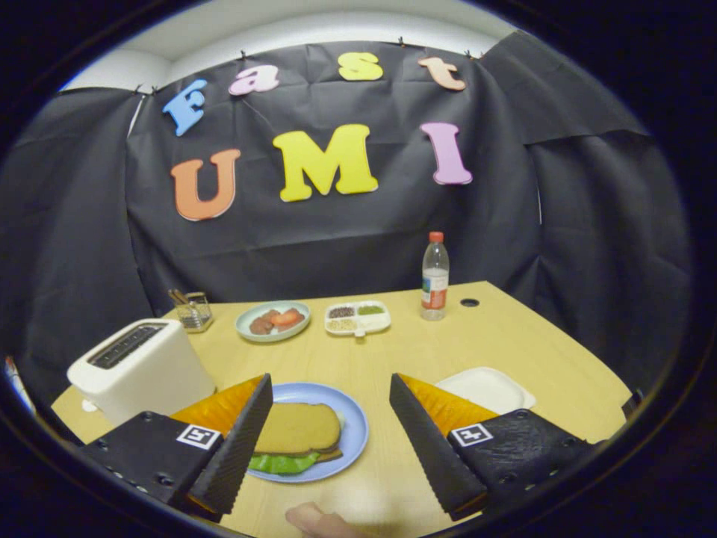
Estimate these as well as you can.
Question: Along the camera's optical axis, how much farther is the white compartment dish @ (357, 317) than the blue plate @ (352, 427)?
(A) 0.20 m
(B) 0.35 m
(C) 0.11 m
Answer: (B) 0.35 m

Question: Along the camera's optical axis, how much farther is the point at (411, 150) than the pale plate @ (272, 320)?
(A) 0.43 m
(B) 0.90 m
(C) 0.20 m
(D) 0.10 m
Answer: (C) 0.20 m

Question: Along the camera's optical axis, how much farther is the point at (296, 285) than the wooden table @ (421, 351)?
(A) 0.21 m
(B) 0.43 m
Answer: (B) 0.43 m

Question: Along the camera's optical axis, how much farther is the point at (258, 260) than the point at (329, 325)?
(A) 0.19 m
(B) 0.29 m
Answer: (B) 0.29 m

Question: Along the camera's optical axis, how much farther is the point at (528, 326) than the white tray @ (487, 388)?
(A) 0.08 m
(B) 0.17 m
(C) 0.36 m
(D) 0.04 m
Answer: (B) 0.17 m

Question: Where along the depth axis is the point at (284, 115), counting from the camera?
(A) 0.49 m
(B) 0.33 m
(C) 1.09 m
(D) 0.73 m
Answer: (D) 0.73 m

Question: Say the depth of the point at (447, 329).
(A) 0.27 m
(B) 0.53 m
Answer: (B) 0.53 m

